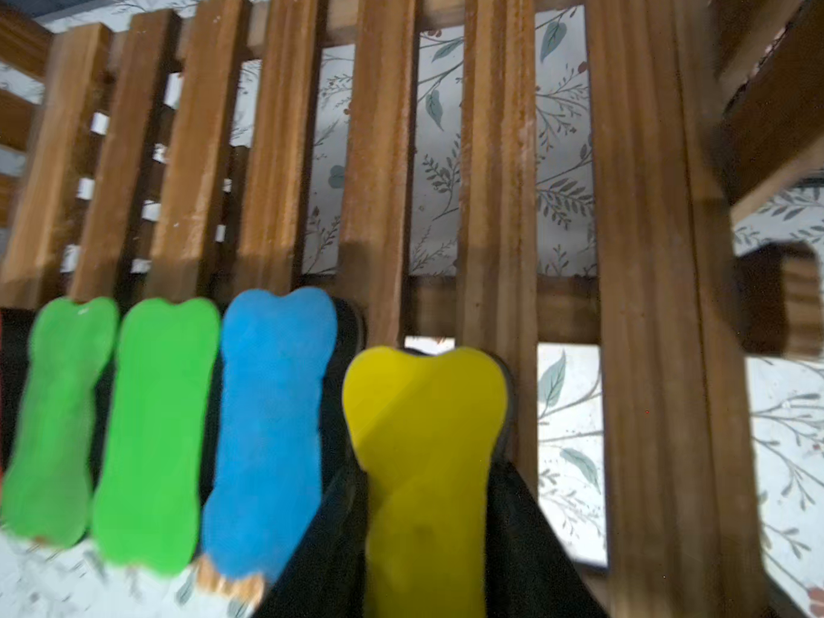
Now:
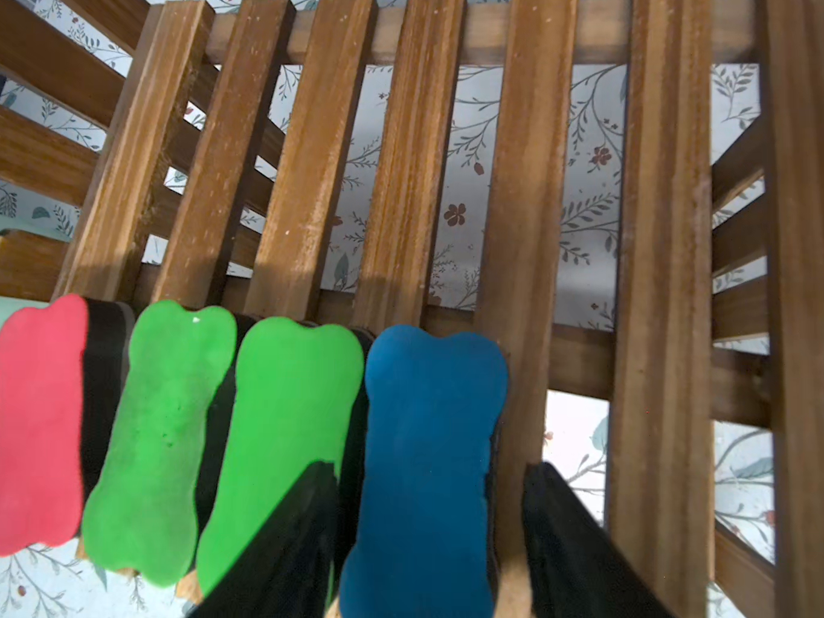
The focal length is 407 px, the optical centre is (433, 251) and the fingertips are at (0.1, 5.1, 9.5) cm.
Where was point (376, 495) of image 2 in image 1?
[230, 442]
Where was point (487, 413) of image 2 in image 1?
[319, 357]
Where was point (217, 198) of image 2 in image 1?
[117, 203]
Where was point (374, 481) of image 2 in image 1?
[229, 431]
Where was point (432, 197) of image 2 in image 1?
[297, 173]
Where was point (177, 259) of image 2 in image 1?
[87, 263]
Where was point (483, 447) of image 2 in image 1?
[317, 388]
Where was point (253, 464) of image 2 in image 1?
[132, 431]
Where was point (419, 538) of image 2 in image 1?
[265, 475]
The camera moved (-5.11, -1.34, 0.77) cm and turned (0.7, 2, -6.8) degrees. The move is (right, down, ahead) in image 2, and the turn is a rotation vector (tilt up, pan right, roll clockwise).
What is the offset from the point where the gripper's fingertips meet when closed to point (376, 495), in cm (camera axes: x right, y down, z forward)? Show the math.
In image 1: (230, 442)
Lens distortion: small
Without the rotation = (230, 442) rotated by (-0.7, -2, 6.8) degrees = (189, 425)
Disparity in x = 189 - 376 = -187 px
Pixels from centre = 189 - 433 = -244 px
Depth = (focal length × move right - pixels from centre × move ahead) / disparity = (407 × (-5.11) - (-244) × 0.77) / (-187) = (-2079.77 - (-187.88)) / (-187) = -1891.89 / (-187) = 10.1 cm
Right of the camera ≈ -1.4 cm
Down from the camera ≈ 5.6 cm
Offset = (right, down, depth) - fingertips = (-1.4, 5.6, 10.1) - (0.1, 5.1, 9.5) = (-1.5, 0.5, 0.6) cm
Would closing now pinch that exact spot? yes
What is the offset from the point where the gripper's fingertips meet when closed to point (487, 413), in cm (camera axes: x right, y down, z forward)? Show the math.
In image 1: (319, 357)
Lens distortion: small
Without the rotation = (319, 357) rotated by (-0.7, -2, 6.8) degrees = (291, 348)
Disparity in x = 291 - 487 = -196 px
Pixels from centre = 291 - 433 = -142 px
Depth = (focal length × move right - pixels from centre × move ahead) / disparity = (407 × (-5.11) - (-142) × 0.77) / (-196) = (-2079.77 - (-109.34)) / (-196) = -1970.43 / (-196) = 10.1 cm
Right of the camera ≈ 1.4 cm
Down from the camera ≈ 3.8 cm
Offset = (right, down, depth) - fingertips = (1.4, 3.8, 10.1) - (0.1, 5.1, 9.5) = (1.3, -1.3, 0.6) cm
Would closing now pinch that exact spot? maybe
